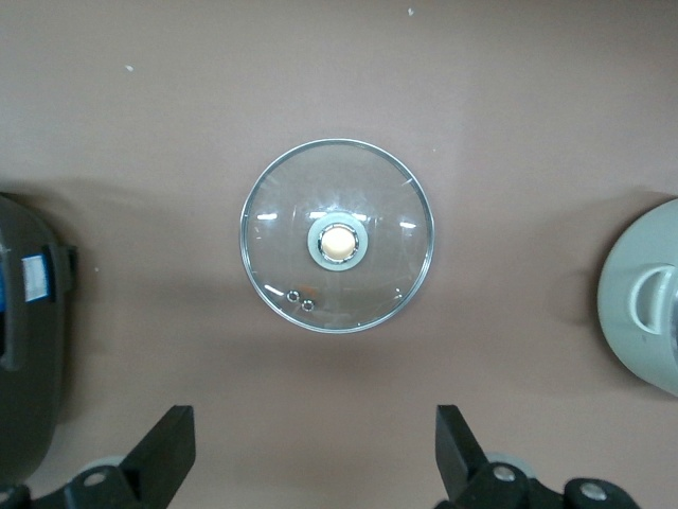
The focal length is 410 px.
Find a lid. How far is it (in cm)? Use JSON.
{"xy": [337, 220], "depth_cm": 47.8}
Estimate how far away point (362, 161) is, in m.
0.499
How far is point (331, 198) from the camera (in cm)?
50.3
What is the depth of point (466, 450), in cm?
11.7
